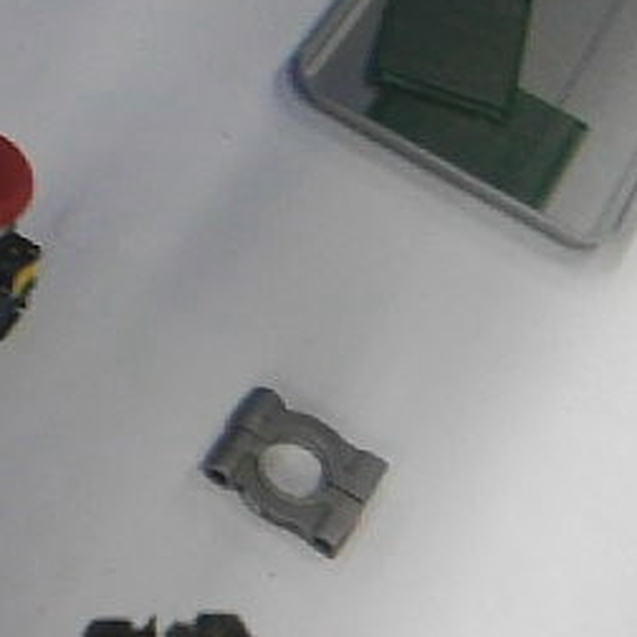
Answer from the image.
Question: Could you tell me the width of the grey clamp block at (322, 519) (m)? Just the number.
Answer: 0.051

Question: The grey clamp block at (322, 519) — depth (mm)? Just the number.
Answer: 398

